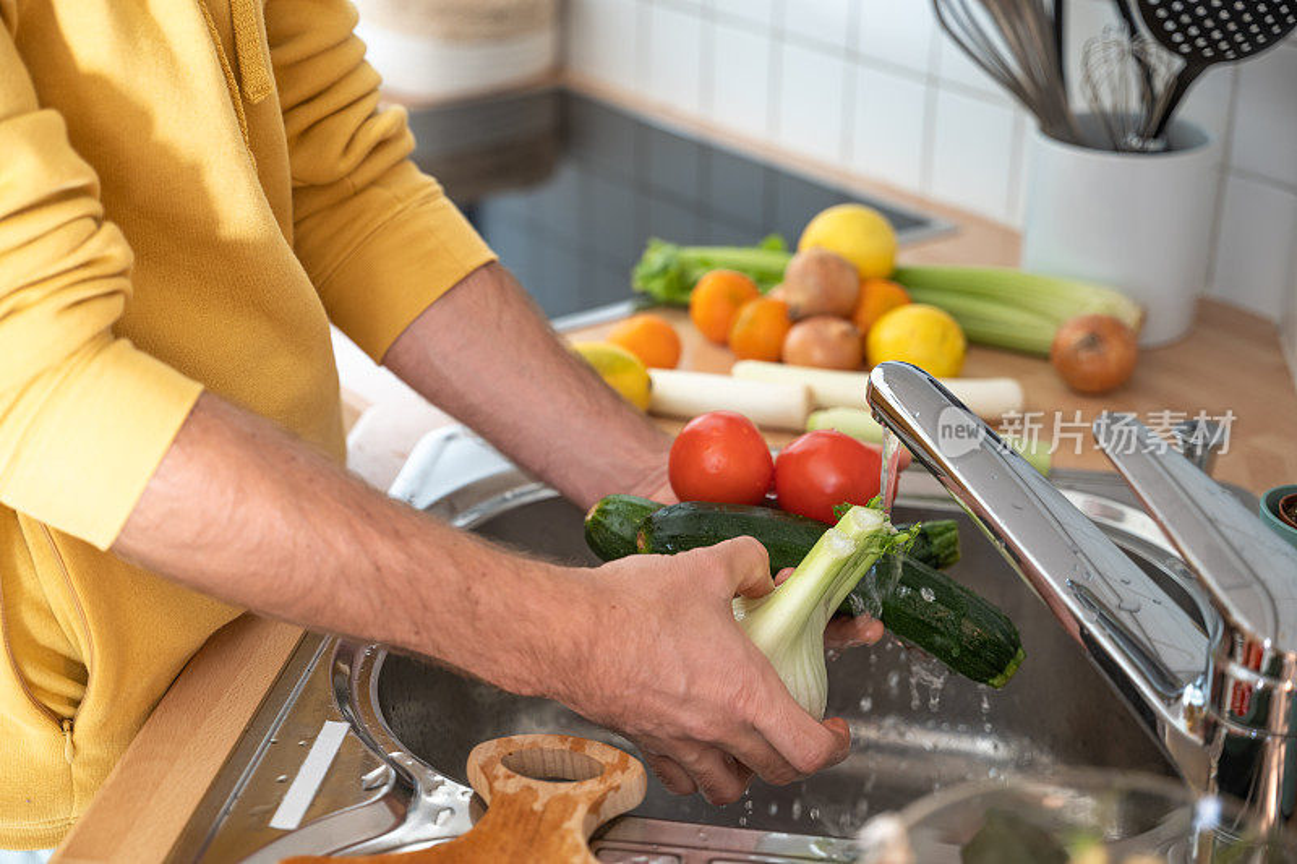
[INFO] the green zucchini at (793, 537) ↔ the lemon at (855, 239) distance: 0.4 m
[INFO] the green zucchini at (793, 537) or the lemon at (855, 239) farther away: The lemon
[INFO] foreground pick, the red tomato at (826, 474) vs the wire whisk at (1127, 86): The red tomato
